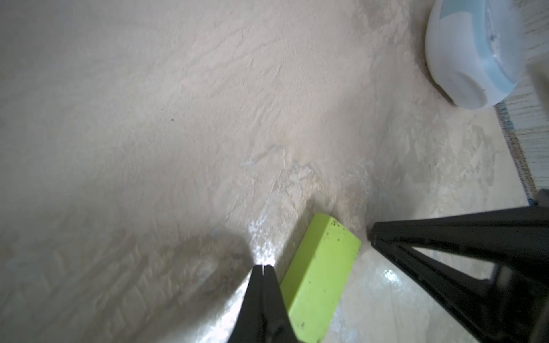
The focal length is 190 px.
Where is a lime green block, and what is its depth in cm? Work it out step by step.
Location: (317, 274)
Edges: (288, 268), (342, 289)
Apparent size = sqrt((342 - 288)**2 + (289 - 268)**2) = 58 px
Physical size ~ 3.2 cm
Depth = focal length * physical size / apparent size = 190 * 3.2 / 58 = 10.5 cm
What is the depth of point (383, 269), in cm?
14.5
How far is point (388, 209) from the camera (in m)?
0.149
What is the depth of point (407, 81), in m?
0.168
